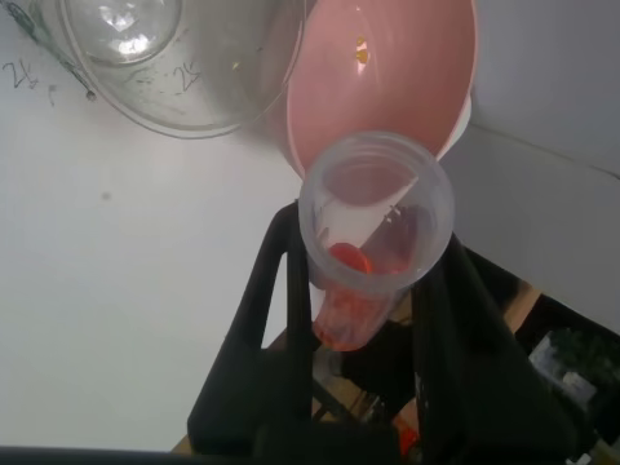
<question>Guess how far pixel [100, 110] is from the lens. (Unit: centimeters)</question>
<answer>Depth: 22.5 centimeters.</answer>
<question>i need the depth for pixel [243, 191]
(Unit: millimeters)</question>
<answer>I'd say 305 millimeters.</answer>
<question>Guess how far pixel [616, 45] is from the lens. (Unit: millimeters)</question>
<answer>About 267 millimeters from the camera.</answer>
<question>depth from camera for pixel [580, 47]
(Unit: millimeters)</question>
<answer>Somewhere near 285 millimeters.</answer>
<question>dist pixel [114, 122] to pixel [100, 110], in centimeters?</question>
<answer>Close to 0.9 centimeters.</answer>
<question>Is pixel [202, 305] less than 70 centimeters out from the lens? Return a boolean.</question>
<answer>true</answer>
